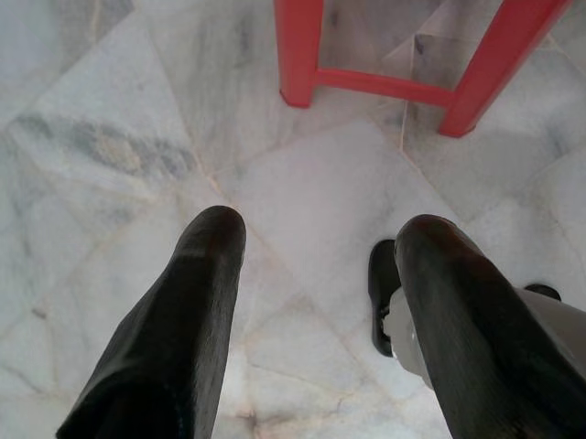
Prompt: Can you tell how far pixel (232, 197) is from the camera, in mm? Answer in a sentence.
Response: The distance between the lens and pixel (232, 197) is 681 millimeters.

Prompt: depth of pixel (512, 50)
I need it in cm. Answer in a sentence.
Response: Pixel (512, 50) has a depth from the camera of 38.8 centimeters.

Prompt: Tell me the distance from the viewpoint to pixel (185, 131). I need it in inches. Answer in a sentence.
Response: Along the camera's viewing axis, pixel (185, 131) is 27.4 inches out.

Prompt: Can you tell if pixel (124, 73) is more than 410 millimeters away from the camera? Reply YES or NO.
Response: YES.

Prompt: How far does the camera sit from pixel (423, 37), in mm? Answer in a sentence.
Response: Pixel (423, 37) lies at roughly 653 millimeters from the camera.

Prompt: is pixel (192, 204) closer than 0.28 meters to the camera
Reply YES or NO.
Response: NO.

